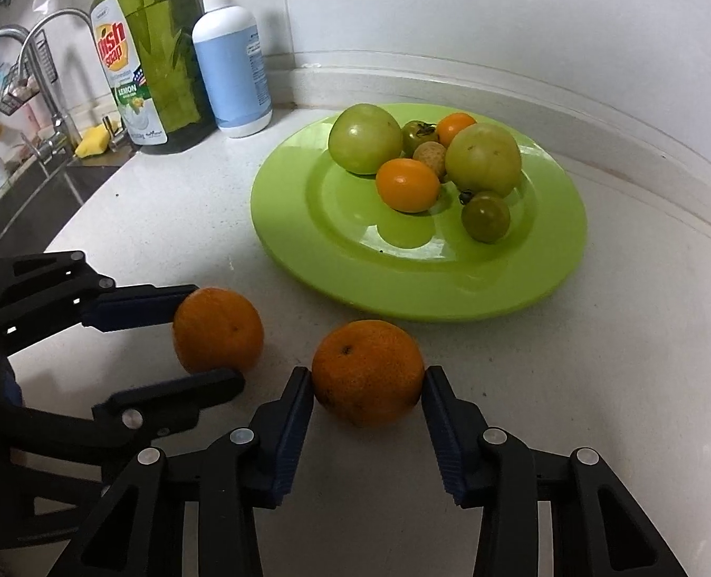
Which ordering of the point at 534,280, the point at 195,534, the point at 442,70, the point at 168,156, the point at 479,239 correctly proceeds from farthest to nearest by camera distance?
the point at 168,156, the point at 442,70, the point at 479,239, the point at 534,280, the point at 195,534

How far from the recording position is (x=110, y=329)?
0.11m

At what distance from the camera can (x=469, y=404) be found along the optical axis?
3.63 inches

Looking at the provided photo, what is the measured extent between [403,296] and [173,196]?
0.22 m

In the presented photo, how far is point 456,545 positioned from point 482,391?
2.78 inches

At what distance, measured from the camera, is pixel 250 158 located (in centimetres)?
26.0

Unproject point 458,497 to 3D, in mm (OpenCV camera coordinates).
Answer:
(25, 52, 65)

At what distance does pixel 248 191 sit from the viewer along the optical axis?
231 millimetres

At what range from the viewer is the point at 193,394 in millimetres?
101

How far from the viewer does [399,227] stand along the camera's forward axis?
7.45 inches

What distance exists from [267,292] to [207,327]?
59 mm

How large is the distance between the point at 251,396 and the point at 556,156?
1.015 ft

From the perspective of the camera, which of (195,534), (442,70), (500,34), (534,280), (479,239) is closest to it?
(195,534)

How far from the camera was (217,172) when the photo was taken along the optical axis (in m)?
0.25

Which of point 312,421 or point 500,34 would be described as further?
point 500,34

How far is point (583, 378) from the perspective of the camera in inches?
5.10

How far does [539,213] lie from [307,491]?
0.20 meters

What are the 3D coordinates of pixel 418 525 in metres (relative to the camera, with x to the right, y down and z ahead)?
(0.024, 0.094, 0.102)

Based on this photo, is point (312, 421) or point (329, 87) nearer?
point (312, 421)

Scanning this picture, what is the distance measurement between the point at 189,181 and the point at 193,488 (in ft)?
0.86

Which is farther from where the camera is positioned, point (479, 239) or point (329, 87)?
point (329, 87)

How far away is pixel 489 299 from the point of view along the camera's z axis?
14.2cm

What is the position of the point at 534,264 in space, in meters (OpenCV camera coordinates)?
(0.094, -0.012, 0.153)
